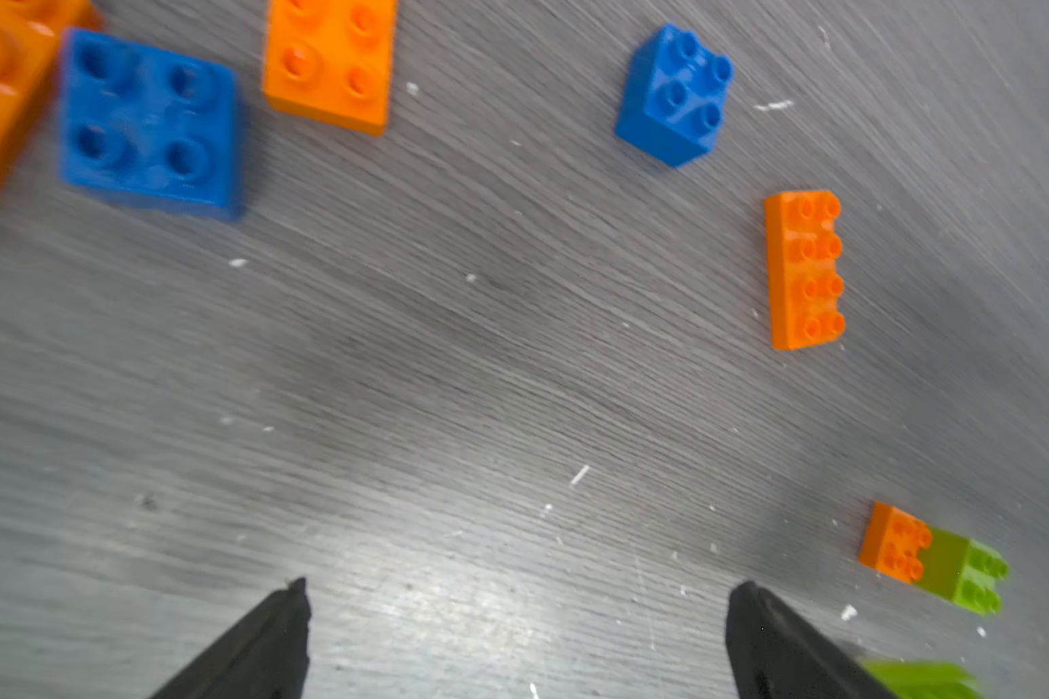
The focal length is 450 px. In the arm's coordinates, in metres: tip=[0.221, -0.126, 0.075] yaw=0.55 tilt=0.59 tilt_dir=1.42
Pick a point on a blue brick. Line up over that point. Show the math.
Blue brick: pixel (677, 82)
Going straight down, the gripper lands at: (437, 516)
Offset right in the picture ≈ 0.077 m
Offset up in the picture ≈ 0.137 m
Picture right, in the arm's axes = (cos(yaw), sin(yaw)) = (cos(0.55), sin(0.55)) = (0.853, 0.523)
Picture up, in the arm's axes = (-sin(yaw), cos(yaw)) = (-0.523, 0.853)
Move = offset right · picture right + offset up · picture up = 0.077 · (0.853, 0.523) + 0.137 · (-0.523, 0.853) = (-0.006, 0.157) m
New position = tip + move = (0.221, -0.126) + (-0.006, 0.157) = (0.215, 0.031) m
Length of the move = √((-0.006)² + 0.157²) = 0.157 m
Lined up before moving (within 0.02 m)? 0.157 ≥ 0.02, so no
